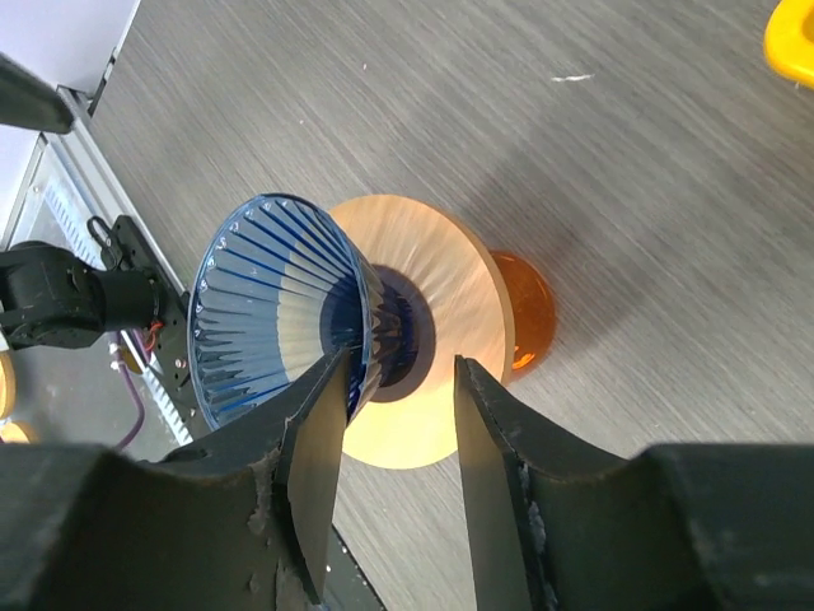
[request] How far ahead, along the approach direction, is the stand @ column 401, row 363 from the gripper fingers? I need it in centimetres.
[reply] Around 3.4 cm forward.
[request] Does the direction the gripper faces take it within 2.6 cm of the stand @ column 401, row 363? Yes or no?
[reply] no
